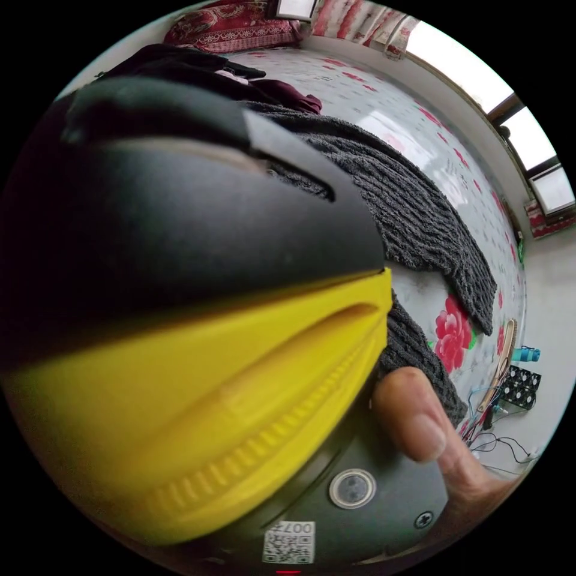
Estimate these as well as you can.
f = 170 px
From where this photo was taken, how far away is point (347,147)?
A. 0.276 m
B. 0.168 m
A
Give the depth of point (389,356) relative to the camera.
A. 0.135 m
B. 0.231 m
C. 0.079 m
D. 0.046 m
B
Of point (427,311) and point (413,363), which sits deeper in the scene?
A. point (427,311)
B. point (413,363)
A
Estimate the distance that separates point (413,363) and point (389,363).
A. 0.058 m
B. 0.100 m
A
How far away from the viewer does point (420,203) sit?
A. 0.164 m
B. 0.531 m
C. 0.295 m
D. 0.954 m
C
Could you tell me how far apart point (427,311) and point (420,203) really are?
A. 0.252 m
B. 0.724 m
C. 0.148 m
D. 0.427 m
A
